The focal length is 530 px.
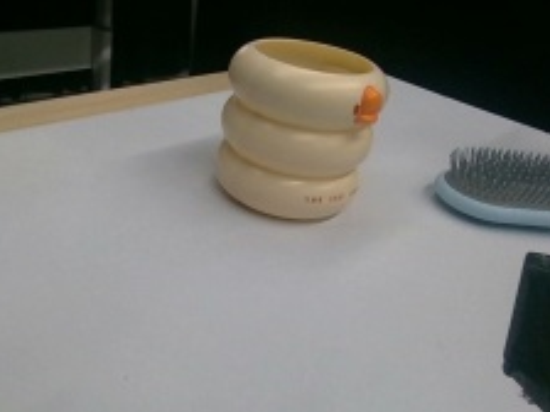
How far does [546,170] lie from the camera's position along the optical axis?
474 mm

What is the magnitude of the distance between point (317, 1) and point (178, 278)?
1.144 metres

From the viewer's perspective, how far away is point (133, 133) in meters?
0.440

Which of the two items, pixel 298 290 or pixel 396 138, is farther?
pixel 396 138

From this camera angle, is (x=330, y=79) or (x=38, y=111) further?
(x=38, y=111)

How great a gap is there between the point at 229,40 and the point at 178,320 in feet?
4.765

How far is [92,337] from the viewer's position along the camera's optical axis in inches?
9.24

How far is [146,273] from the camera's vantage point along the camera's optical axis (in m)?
0.284

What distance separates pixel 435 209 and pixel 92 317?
0.929 ft

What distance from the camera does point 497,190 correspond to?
43.1 cm

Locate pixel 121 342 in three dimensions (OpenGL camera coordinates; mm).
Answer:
(-71, -63, -236)

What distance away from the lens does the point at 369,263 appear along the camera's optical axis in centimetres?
34.2

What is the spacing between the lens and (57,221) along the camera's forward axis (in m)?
0.308

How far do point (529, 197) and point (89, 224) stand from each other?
32.4 cm

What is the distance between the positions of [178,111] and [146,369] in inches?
12.75

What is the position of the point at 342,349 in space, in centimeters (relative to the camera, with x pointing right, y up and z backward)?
(3.3, -7.1, -26.8)

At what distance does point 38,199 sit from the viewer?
32.4 cm

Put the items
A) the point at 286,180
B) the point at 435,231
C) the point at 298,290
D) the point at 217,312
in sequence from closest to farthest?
the point at 217,312 < the point at 298,290 < the point at 286,180 < the point at 435,231

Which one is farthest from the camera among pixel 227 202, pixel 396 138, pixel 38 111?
pixel 396 138

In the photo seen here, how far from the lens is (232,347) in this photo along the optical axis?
0.251 meters

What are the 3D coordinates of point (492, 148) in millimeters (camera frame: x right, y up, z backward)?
(218, 58, -582)

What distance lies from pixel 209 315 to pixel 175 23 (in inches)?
90.78

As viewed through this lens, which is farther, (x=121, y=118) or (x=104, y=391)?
(x=121, y=118)
